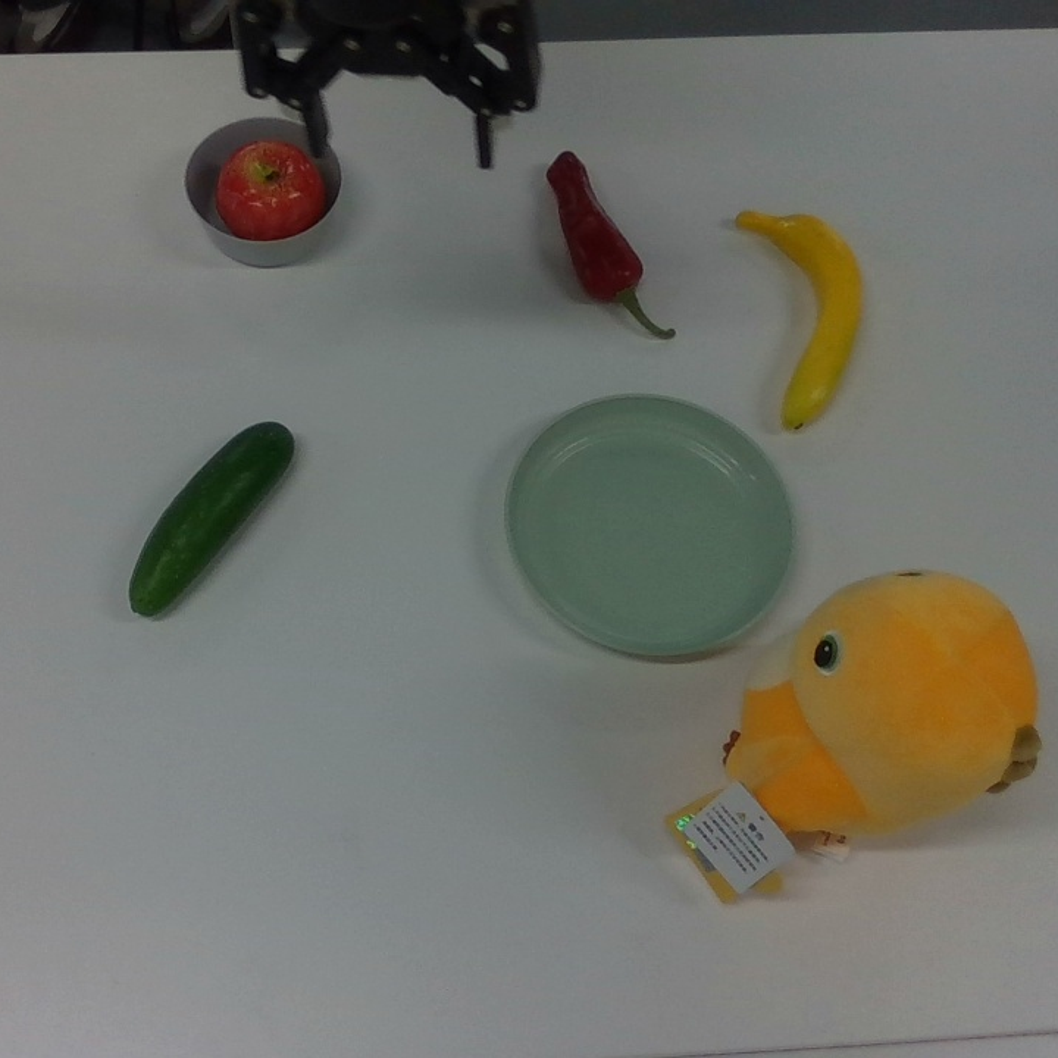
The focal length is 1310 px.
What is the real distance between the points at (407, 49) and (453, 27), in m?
0.024
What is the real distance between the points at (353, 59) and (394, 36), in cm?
3.0
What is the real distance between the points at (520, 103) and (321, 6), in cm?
11.4
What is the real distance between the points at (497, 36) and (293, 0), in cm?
10.2
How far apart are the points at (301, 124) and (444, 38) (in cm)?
10.7
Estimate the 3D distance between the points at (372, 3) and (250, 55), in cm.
9.7
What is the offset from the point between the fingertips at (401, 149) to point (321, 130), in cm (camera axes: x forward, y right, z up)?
-0.1, -4.4, 1.0
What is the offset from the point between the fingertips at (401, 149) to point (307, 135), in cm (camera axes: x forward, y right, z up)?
-1.2, -5.0, 0.4
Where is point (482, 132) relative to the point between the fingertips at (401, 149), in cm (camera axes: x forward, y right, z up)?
-3.6, 4.2, -0.2
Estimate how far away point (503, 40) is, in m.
0.623
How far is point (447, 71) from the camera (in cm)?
64.0
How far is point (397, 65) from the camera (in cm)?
64.9
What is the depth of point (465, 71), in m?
0.650
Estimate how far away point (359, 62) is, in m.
0.652
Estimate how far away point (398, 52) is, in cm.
63.1
